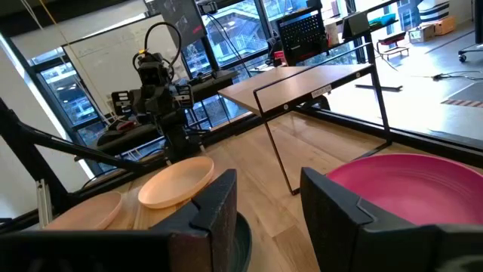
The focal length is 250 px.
Tell me whether the pink plate at x=423, y=187 is left or right of the end effector.
right
Robot, how far forward along the tool axis is the pink plate at x=423, y=187 from your fingertips in centimeters?
16.8
Give the vertical distance between the gripper's pointing direction and the pink plate at x=423, y=187 in the hand-mounted camera view. Answer in centimeters.
11.2 down
